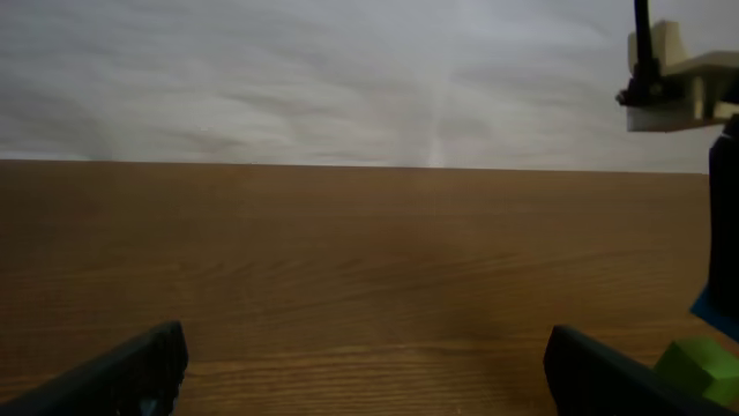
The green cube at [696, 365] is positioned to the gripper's right.
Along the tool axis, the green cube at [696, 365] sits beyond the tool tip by 8.8 cm.
